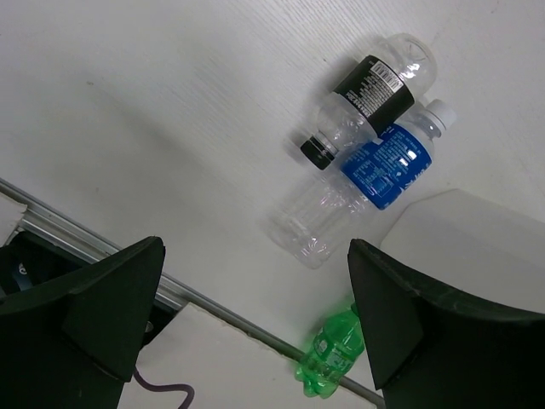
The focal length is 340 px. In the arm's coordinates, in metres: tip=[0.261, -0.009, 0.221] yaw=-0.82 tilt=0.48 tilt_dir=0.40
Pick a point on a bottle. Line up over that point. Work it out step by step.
Bottle: pixel (398, 72)
Going straight down, the gripper lands at: (226, 137)
Gap right in the picture: about 0.145 m
Gap up in the picture: about 0.063 m
Picture right, in the arm's axes = (cos(yaw), sin(yaw)) = (cos(-0.82), sin(-0.82)) = (0.682, -0.731)
Picture up, in the arm's axes = (-sin(yaw), cos(yaw)) = (0.731, 0.682)
Move = gap right * picture right + gap up * picture up = 0.145 * (0.682, -0.731) + 0.063 * (0.731, 0.682) = (0.145, -0.063) m
New position = tip + move = (0.261, -0.009) + (0.145, -0.063) = (0.406, -0.072) m
Length of the move = sqrt(0.145^2 + (-0.063)^2) = 0.158 m
Lined up before the move (within 0.02 m)? 0.158 >= 0.02, so no
